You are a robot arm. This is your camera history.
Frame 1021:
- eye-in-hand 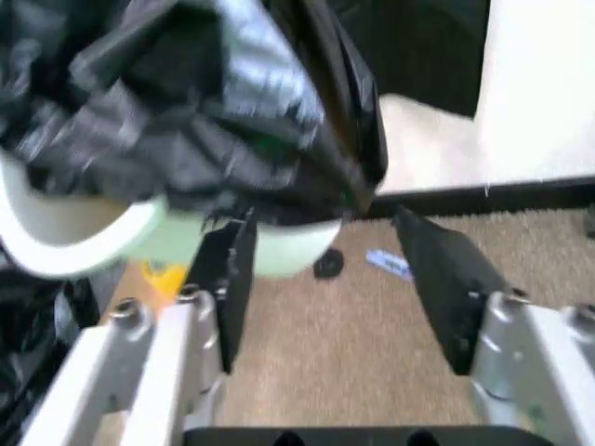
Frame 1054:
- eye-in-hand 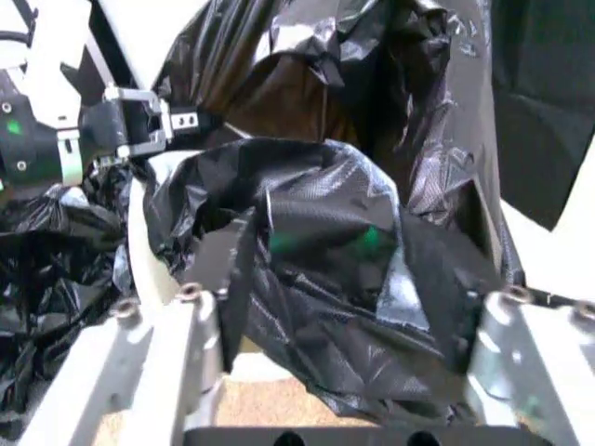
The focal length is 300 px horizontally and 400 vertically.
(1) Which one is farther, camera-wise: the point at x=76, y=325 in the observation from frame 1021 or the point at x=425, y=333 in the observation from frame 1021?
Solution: the point at x=76, y=325 in the observation from frame 1021
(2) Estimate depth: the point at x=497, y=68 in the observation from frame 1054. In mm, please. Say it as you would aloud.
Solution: three hundred thirty-nine millimetres
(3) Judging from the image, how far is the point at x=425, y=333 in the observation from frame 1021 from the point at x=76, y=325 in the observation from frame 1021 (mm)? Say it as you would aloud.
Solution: seven hundred eighteen millimetres
